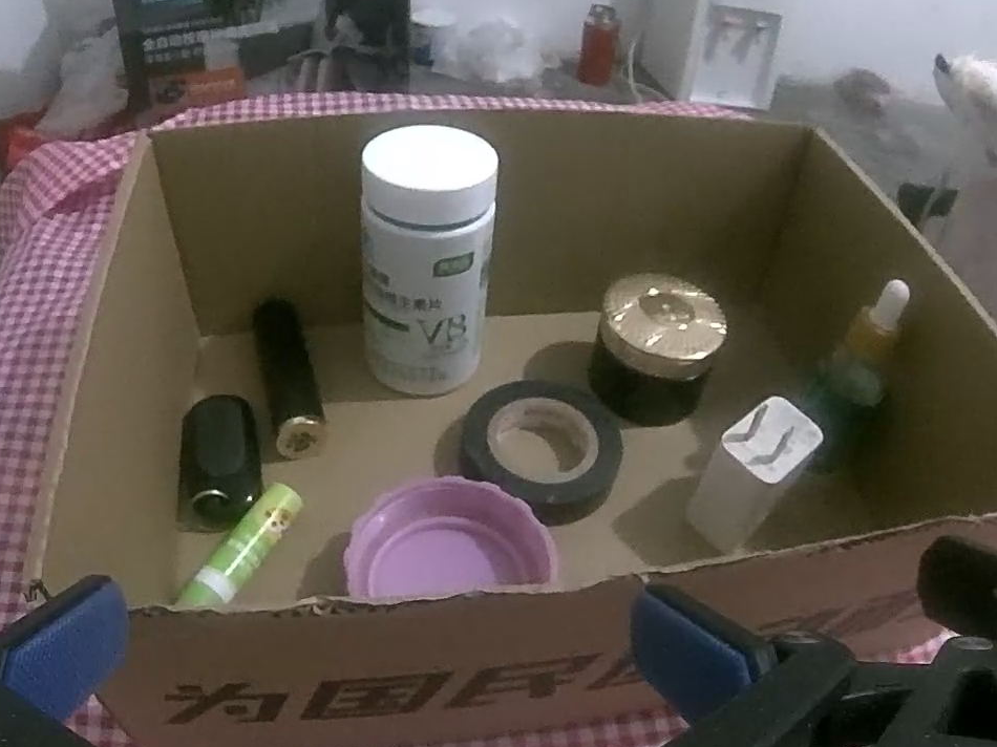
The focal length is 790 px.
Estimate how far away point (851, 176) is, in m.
0.289
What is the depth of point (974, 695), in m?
0.073
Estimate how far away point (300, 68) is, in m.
1.091
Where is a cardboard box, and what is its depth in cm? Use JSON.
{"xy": [233, 215], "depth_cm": 32.3}
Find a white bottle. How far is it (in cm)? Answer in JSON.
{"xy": [426, 183], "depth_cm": 26.9}
